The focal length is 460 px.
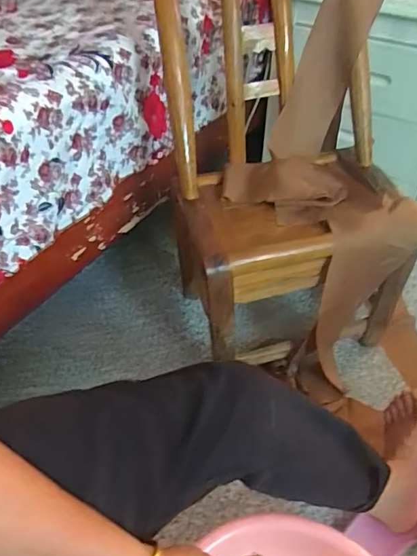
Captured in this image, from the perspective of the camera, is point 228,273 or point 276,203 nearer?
point 228,273

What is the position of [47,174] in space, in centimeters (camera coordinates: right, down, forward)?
(-24.8, -15.9, 70.8)

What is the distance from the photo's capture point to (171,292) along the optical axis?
102.3cm

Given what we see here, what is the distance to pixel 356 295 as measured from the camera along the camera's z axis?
750mm

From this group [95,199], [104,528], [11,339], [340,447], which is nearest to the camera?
[104,528]

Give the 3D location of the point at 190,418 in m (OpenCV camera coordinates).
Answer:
(-0.016, 0.129, 0.416)

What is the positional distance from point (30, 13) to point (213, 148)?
439 millimetres

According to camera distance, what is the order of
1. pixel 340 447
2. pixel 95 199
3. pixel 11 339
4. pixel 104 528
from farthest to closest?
pixel 11 339, pixel 95 199, pixel 340 447, pixel 104 528

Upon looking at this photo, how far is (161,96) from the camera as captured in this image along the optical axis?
0.893m

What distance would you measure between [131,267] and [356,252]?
1.855 ft

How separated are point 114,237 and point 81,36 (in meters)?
0.345

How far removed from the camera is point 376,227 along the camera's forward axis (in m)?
0.690

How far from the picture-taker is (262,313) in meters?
0.983

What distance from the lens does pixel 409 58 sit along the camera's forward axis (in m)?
0.934

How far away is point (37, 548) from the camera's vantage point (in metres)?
0.314

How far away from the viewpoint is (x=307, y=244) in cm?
68.1

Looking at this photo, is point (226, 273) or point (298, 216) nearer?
point (226, 273)

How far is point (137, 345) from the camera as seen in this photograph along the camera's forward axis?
3.039ft

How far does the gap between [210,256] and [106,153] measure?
11.55 inches

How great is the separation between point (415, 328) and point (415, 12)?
605 mm

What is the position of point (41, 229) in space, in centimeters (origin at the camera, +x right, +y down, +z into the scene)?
(-27.0, -7.8, 73.9)

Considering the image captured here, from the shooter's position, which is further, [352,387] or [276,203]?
[352,387]

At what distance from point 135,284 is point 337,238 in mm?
515
